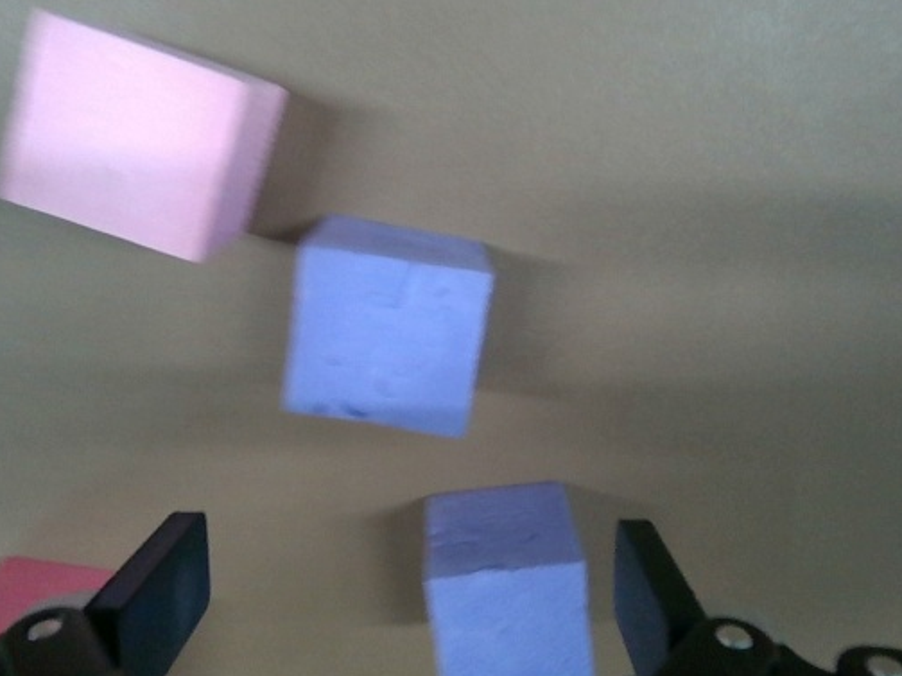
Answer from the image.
**If someone at the camera is told to take the leftmost of the two, which do they pick, the pink block near (140, 140) or the purple foam cube near (504, 571)?**
the pink block

**Which has less clearance from the photo's top edge, the purple foam cube near (504, 571) or the pink block near (140, 140)?**
the pink block

**If you covered the right half of this photo with your hand, would most of the pink block near (140, 140) still be visible?**
yes

